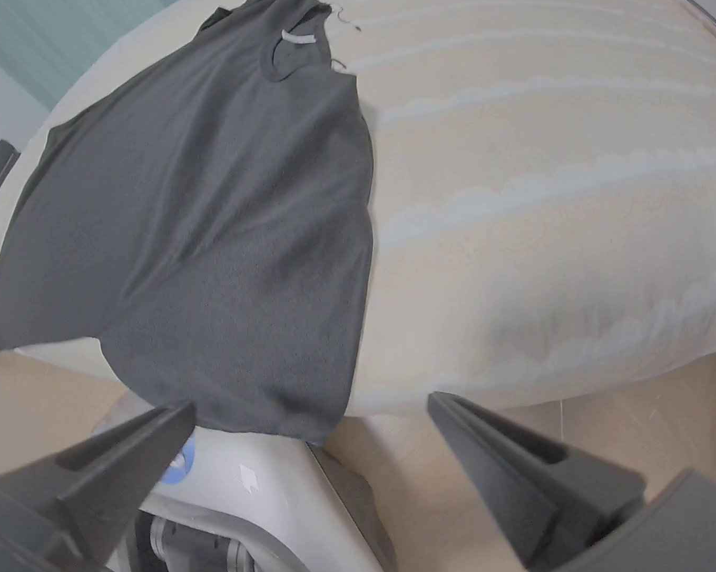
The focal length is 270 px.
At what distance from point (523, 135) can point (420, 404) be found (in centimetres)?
14.8

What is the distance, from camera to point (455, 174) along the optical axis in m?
0.13

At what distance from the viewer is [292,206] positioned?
127 mm

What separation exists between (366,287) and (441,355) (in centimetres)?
4.2

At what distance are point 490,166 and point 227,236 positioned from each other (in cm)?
13.9

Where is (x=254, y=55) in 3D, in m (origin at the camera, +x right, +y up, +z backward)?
(-0.090, 0.222, -0.195)

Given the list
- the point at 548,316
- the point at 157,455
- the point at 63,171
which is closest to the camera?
the point at 157,455

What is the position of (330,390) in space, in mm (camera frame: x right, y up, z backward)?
(-11, -46, -117)

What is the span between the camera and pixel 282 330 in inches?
4.72

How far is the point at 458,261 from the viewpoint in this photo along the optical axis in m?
0.12

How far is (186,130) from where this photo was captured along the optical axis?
174 millimetres

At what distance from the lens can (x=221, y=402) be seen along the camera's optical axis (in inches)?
4.83

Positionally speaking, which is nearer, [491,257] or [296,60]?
[491,257]

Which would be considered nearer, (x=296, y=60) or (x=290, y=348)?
(x=290, y=348)

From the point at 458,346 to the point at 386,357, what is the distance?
0.03 meters

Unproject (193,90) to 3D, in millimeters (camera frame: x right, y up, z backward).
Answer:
(-157, 197, -199)

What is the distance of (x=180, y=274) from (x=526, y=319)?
0.545 ft

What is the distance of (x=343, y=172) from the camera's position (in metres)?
0.13

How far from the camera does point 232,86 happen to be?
182 mm

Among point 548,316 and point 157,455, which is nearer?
point 157,455

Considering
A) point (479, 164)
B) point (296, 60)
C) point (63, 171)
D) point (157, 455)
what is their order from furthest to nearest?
point (63, 171), point (296, 60), point (479, 164), point (157, 455)

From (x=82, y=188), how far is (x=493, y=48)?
0.42 meters

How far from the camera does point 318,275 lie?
121 mm
